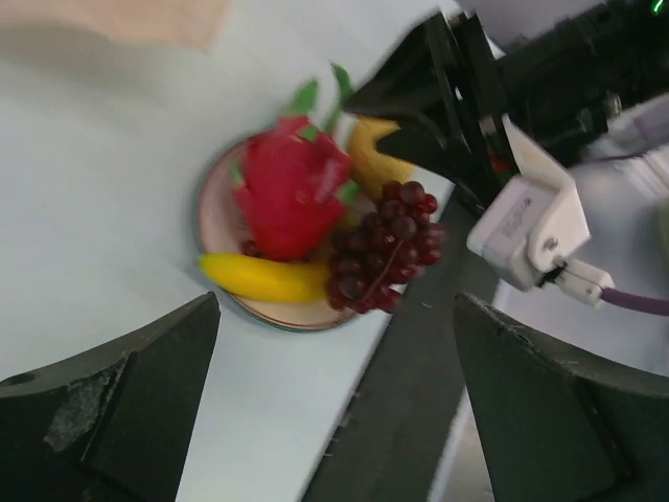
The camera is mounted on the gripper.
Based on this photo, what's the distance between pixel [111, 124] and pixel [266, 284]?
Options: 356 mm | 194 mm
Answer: 194 mm
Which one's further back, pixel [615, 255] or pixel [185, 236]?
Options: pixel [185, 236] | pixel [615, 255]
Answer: pixel [615, 255]
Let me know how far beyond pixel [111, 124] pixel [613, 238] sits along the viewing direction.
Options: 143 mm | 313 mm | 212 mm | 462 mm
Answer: 313 mm
